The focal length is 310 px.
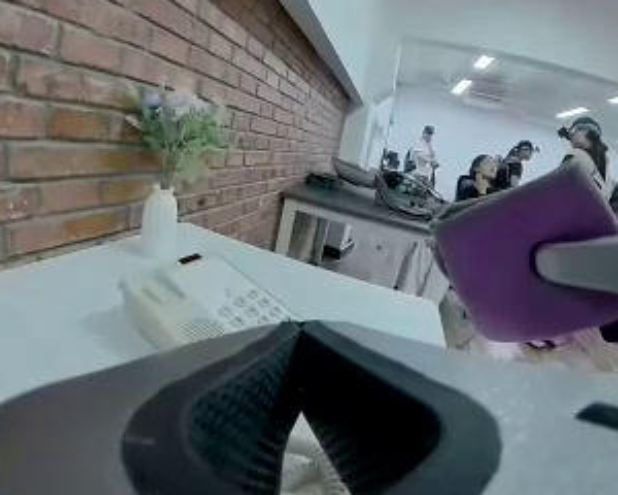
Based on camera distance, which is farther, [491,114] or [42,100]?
[491,114]

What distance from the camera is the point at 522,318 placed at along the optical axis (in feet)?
0.665

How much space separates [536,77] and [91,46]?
18.985 feet

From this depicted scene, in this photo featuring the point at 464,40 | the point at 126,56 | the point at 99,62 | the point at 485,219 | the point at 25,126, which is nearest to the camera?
the point at 485,219

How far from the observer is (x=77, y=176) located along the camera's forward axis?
426 mm

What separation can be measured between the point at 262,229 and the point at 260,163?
332mm

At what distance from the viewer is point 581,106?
3.856m

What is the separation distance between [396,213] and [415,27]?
6.038ft

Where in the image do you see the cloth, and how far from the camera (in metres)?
[528, 256], 0.186 metres

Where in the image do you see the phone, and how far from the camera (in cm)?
(198, 302), 34.9 cm

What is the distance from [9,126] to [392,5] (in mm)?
2873

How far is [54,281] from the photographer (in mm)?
377

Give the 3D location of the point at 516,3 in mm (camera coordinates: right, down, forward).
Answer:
(1762, -1880, 1775)

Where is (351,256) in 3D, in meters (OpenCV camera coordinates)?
(0.421, 0.097, 3.146)

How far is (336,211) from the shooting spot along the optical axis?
56.12 inches

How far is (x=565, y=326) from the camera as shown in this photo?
0.187m

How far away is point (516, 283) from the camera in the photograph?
0.196 metres

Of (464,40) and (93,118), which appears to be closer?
(93,118)

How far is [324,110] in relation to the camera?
1.782 metres
